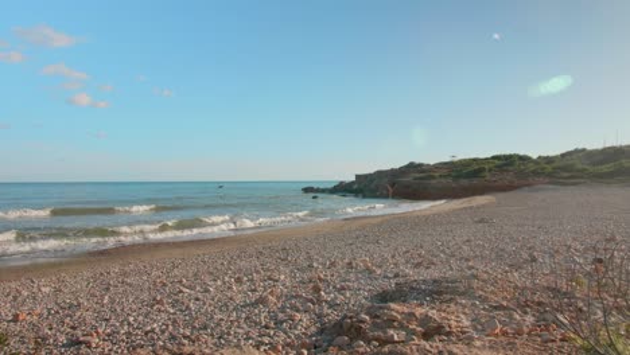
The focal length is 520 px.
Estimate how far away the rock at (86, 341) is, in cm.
624.2
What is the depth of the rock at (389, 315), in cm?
597.3
